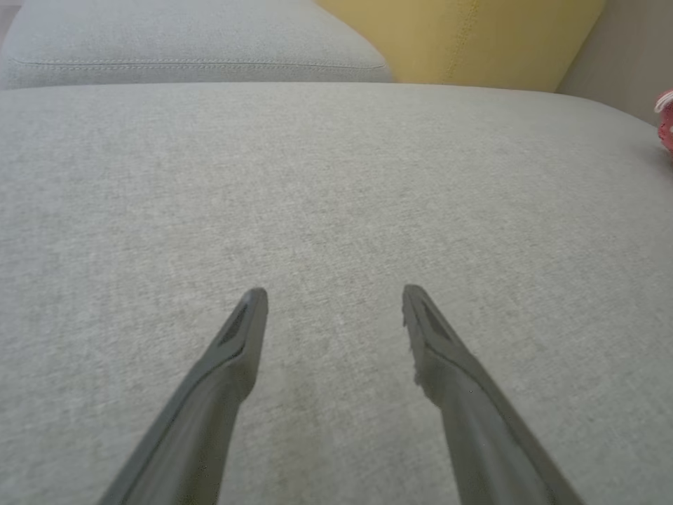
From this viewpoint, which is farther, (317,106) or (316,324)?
(317,106)

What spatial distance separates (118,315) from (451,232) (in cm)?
16.7

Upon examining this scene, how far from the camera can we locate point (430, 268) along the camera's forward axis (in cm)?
17.3

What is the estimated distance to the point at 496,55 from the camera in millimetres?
552

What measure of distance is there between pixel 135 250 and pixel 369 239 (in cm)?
10.9

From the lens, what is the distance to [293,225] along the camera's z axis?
0.574 ft

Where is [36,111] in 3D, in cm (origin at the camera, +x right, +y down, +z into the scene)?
(-19.1, -9.0, 21.1)

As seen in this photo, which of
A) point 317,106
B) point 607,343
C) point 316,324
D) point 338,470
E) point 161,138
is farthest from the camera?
point 317,106

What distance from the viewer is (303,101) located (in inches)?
11.78

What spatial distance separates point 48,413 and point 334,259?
0.386 feet

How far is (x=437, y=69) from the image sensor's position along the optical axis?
56.4 cm

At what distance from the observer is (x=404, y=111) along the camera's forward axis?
0.32 metres

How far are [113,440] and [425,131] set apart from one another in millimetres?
292

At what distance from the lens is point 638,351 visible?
15.8cm

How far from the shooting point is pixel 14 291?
11.9 centimetres

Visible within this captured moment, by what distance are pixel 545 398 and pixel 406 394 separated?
0.06 metres

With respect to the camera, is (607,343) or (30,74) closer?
(607,343)

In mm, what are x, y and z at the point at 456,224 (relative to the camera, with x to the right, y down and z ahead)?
(70, -16, 204)

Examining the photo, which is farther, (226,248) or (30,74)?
(30,74)

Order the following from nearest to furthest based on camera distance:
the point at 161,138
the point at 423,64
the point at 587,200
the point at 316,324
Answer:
the point at 316,324, the point at 161,138, the point at 587,200, the point at 423,64

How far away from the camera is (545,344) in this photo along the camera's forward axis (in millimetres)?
151

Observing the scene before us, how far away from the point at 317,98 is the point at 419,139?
101mm

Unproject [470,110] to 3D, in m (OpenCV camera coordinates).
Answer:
(0.141, -0.149, 0.365)
